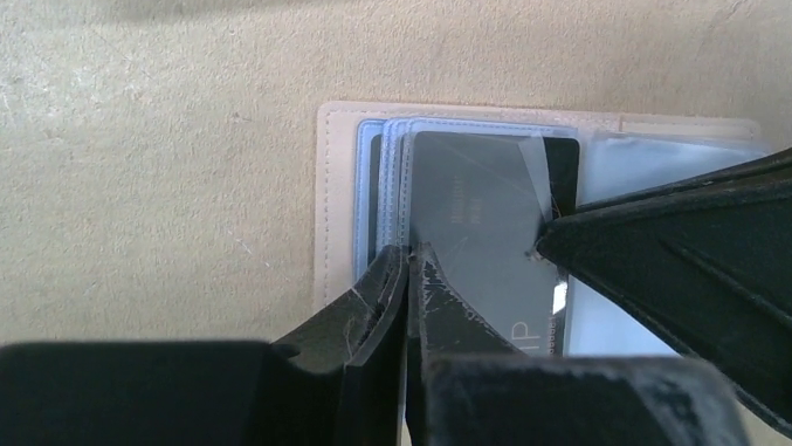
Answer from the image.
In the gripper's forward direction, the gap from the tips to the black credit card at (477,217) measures 1.7cm.
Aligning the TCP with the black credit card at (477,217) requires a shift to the right.
